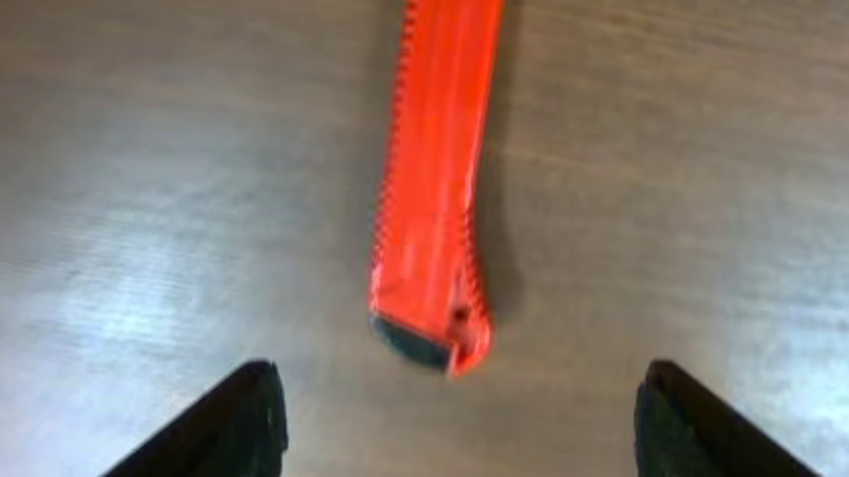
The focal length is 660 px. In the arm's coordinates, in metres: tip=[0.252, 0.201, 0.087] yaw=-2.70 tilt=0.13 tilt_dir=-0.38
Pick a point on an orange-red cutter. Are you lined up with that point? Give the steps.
Orange-red cutter: at (447, 96)
Going straight down, the gripper lands at: (496, 154)
Offset right in the picture ≈ -0.013 m
Offset up in the picture ≈ 0.020 m
Picture right, in the arm's axes = (cos(yaw), sin(yaw)) = (cos(-2.70), sin(-2.70)) = (-0.904, -0.427)
Picture up, in the arm's axes = (-sin(yaw), cos(yaw)) = (0.427, -0.904)
Move = offset right × picture right + offset up × picture up = -0.013 × (-0.904, -0.427) + 0.020 × (0.427, -0.904) = (0.020, -0.013) m
New position = tip + move = (0.252, 0.201) + (0.020, -0.013) = (0.272, 0.188) m
Length of the move = √(0.020² + (-0.013)²) = 0.024 m
Lined up (within 0.02 m)? 0.024 ≥ 0.02, so no
